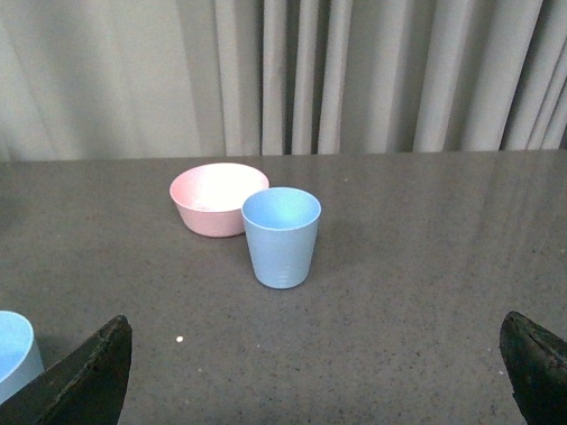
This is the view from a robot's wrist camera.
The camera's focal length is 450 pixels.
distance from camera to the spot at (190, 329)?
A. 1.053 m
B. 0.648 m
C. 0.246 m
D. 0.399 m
D.
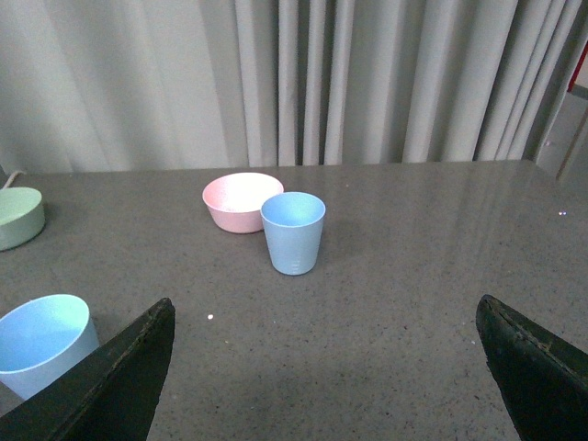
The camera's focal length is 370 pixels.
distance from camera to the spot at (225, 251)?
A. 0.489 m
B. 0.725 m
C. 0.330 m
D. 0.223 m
A.
